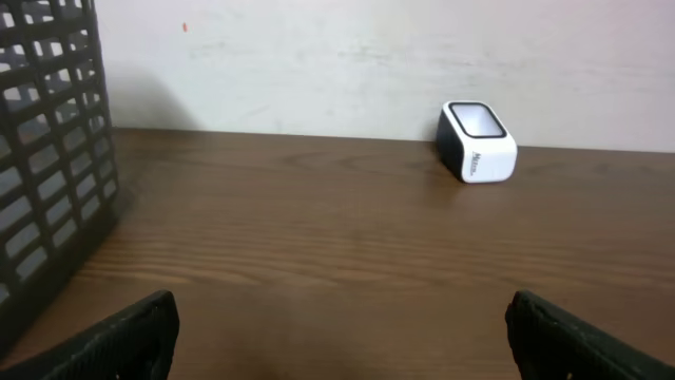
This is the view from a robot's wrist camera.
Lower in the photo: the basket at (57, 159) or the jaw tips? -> The jaw tips
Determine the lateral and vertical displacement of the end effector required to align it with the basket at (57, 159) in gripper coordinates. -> Left by 22.4cm; down by 2.4cm
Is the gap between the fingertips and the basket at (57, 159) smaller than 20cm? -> No
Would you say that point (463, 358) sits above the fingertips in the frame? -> No
